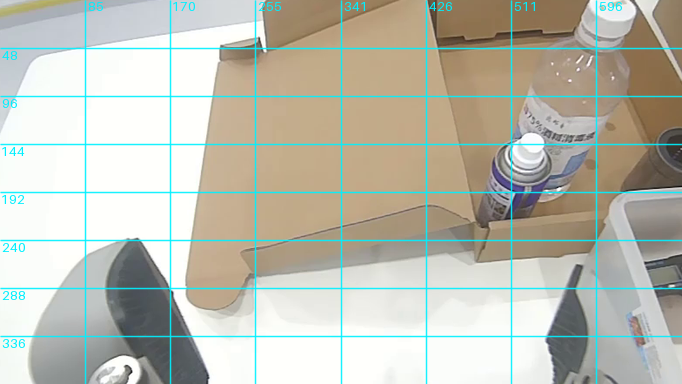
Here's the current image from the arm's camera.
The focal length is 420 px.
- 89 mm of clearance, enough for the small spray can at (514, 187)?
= yep
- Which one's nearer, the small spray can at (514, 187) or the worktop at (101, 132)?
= small spray can
